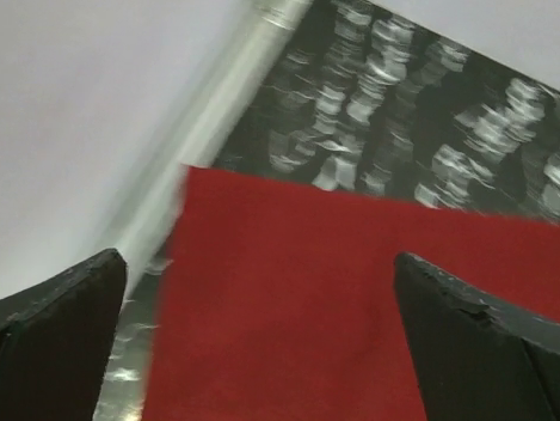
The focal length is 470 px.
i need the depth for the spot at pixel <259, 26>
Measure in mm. 521 mm
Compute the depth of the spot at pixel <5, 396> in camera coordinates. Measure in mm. 77 mm
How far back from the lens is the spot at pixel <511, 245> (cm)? 46.4 cm
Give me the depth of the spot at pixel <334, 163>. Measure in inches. 18.6 in
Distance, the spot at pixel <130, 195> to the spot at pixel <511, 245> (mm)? 378 mm
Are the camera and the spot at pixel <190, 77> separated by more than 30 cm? yes
